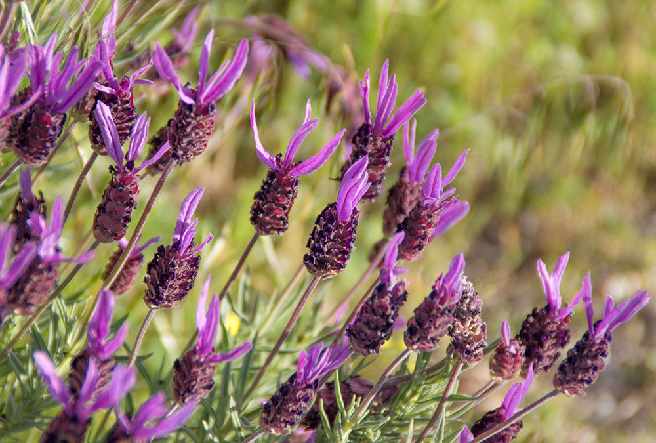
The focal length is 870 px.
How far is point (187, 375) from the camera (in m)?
0.244
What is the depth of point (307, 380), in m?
0.250
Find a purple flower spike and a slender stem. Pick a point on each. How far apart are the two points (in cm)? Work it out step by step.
Purple flower spike: pixel (294, 147), depth ≈ 25.6 cm
Slender stem: pixel (138, 225), depth ≈ 25.7 cm
Offset across the image ≈ 5.1 cm
Depth offset = 25.7 - 25.6 = 0.1 cm
Total distance = √(offset across the image² + depth offset²) = √(5.1² + 0.1²) = 5.1 cm
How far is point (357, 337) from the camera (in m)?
0.257
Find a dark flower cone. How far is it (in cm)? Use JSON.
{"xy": [468, 327], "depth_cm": 26.2}
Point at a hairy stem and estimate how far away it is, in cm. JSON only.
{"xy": [284, 335], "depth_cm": 27.4}
